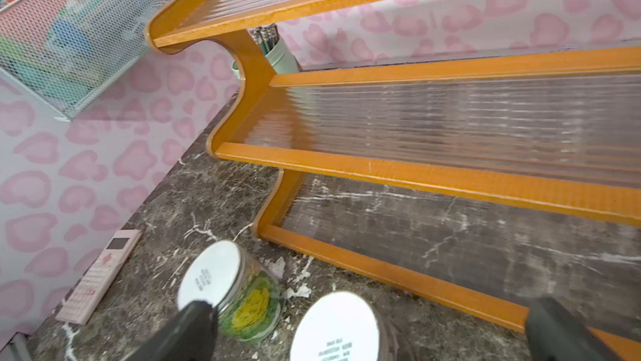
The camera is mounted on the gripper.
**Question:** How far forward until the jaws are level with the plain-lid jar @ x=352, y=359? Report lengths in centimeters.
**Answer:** around 9.6 cm

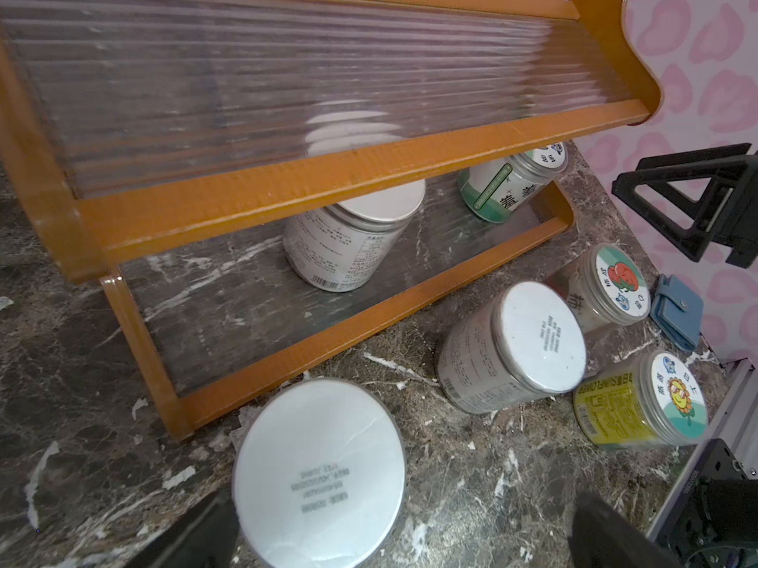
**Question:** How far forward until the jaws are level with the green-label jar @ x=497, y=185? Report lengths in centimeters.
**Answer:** around 33.4 cm

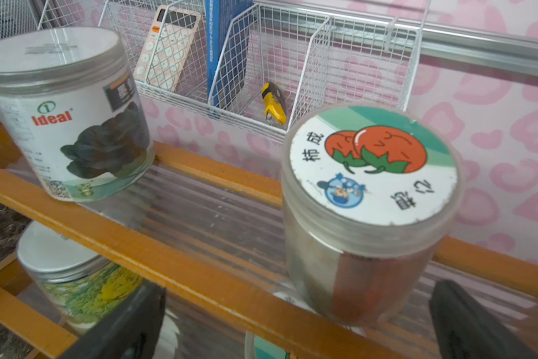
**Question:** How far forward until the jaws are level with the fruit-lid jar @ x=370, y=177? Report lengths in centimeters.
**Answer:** around 4.0 cm

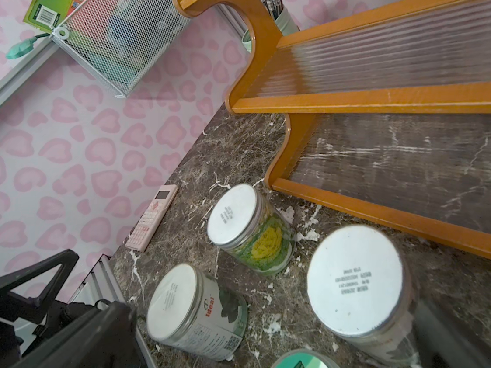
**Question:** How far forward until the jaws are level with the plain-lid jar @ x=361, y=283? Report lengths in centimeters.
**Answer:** around 10.6 cm

